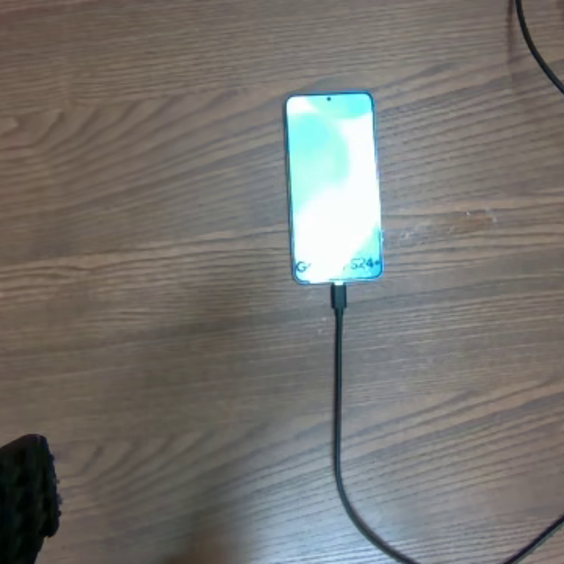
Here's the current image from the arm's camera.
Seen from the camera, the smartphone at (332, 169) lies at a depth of 42.5 cm.
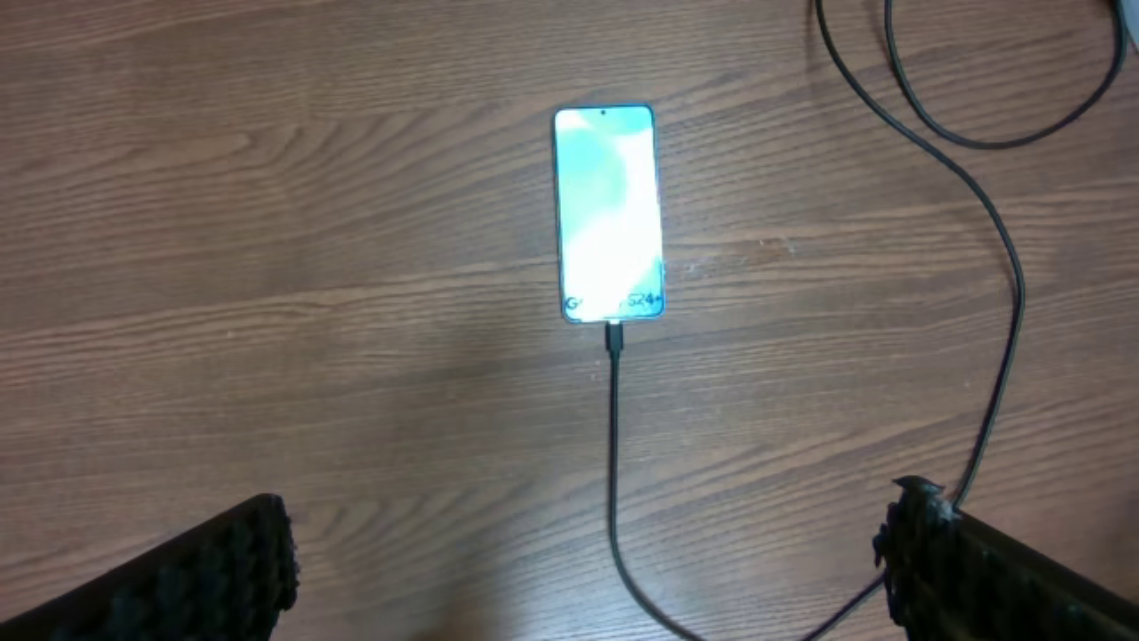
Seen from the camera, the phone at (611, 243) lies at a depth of 42.6 cm.
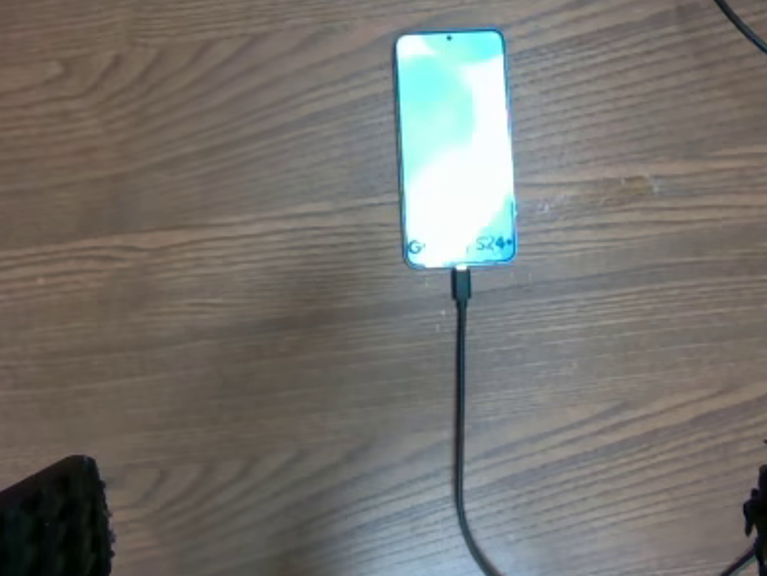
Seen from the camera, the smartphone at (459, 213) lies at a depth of 42.6 cm.
